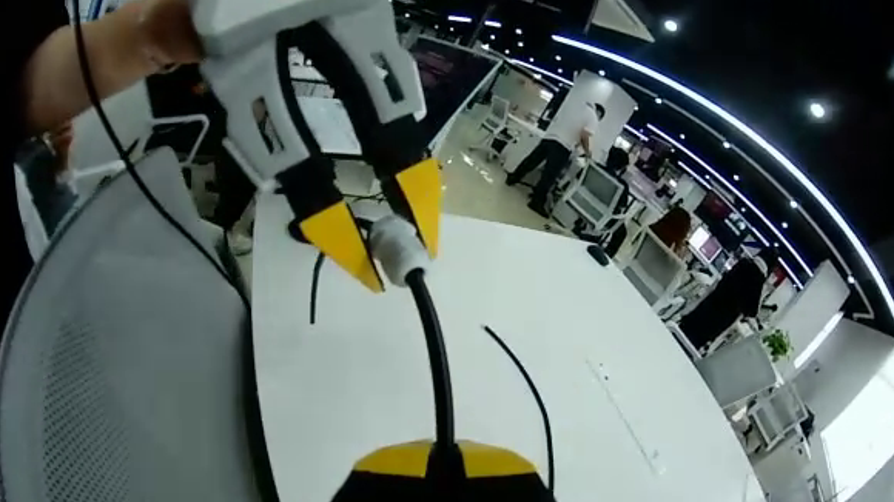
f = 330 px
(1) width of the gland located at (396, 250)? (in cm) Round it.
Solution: Approx. 2 cm
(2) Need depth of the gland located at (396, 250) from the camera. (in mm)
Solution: Approx. 134 mm
